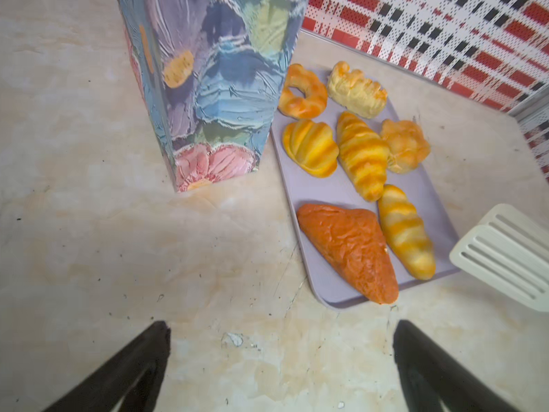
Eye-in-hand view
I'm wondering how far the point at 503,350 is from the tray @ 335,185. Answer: It comes to 315 millimetres.
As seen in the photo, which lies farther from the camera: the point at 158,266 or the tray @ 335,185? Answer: The tray @ 335,185 is the farther one.
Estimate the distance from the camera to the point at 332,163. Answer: 329 millimetres from the camera.
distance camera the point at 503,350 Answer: 314 millimetres from the camera.
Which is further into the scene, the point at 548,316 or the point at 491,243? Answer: The point at 548,316, by depth.
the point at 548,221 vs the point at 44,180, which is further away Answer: That's the point at 548,221.
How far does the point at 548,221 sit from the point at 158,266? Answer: About 727 millimetres.
